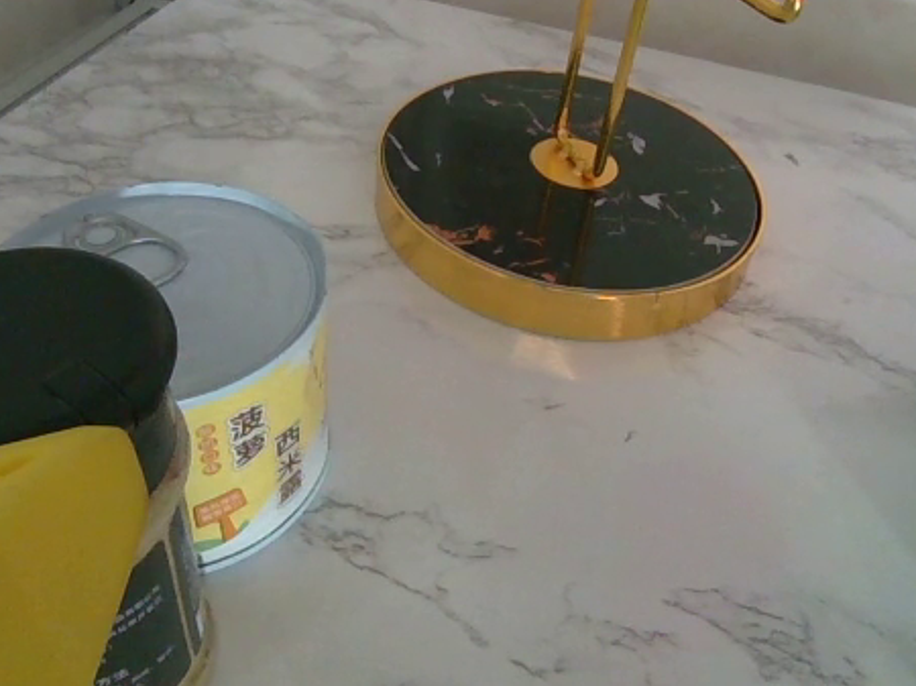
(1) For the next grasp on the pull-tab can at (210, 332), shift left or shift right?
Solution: Left.
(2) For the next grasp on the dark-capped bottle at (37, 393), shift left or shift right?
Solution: Left.
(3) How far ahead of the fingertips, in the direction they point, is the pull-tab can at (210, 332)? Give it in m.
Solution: 0.066 m.
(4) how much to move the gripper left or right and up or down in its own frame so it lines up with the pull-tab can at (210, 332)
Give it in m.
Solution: Left: 0.071 m, down: 0.030 m.
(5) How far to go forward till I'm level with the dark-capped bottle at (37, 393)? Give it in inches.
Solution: 0.4 in.
